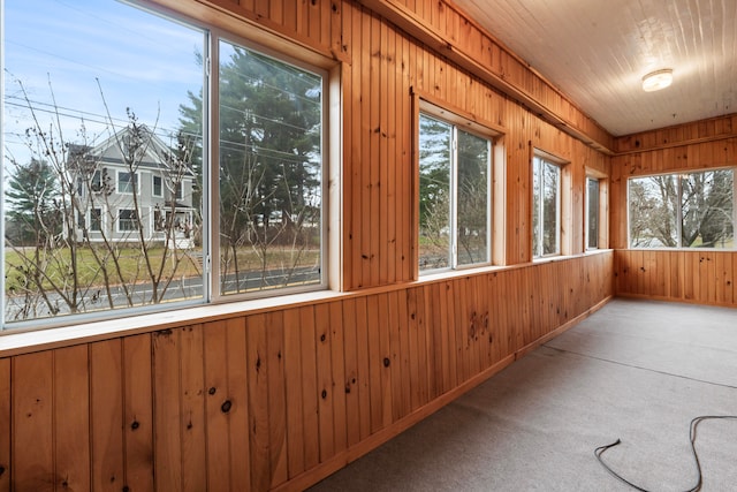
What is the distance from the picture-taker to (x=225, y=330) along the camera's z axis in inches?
54.8

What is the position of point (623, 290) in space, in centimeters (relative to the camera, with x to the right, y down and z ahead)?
(446, 78, 608)

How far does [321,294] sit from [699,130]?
6456 mm

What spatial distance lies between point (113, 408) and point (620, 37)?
4122mm

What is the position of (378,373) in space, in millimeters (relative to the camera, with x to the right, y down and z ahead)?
(56, 725, 1974)

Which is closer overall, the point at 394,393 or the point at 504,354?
the point at 394,393

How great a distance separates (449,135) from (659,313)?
4.35 m

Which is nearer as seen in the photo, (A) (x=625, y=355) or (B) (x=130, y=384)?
(B) (x=130, y=384)

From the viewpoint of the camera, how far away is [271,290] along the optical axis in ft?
5.66

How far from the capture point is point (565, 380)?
8.92 feet

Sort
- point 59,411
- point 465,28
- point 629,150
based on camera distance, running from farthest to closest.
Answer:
point 629,150 > point 465,28 > point 59,411

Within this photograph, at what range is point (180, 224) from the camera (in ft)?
4.81

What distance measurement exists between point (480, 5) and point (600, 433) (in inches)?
112

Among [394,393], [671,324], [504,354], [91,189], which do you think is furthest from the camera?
[671,324]

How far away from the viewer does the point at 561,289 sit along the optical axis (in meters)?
4.07

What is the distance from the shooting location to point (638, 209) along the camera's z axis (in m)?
5.96

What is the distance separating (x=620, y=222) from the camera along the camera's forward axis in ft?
19.8

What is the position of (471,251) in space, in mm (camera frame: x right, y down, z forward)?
(893, 50, 3016)

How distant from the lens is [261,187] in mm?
1674

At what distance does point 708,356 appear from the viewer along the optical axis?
10.5 ft

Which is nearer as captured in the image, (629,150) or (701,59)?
(701,59)

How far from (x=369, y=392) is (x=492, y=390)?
116 centimetres

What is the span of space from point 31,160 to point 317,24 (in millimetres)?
1320
